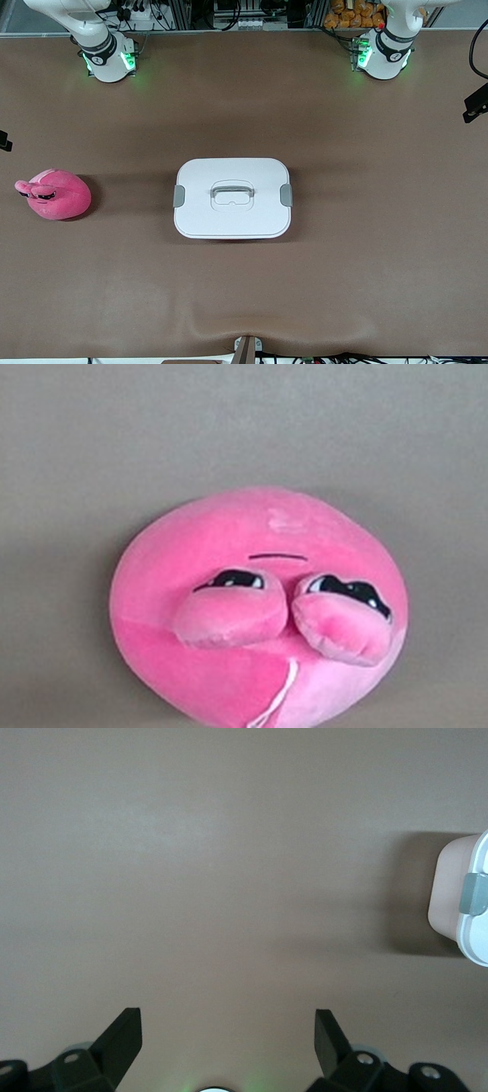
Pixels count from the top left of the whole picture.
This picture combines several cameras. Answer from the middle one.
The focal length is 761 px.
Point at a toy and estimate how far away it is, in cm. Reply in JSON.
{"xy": [261, 619], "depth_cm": 36.7}
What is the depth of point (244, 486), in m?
0.54
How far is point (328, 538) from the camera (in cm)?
44.9
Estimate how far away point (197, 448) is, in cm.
52.8
